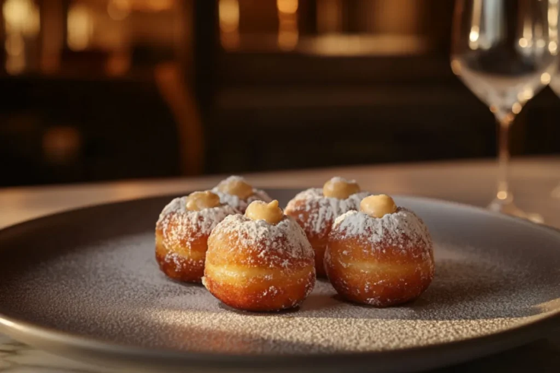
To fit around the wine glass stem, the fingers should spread 0.01 meters.
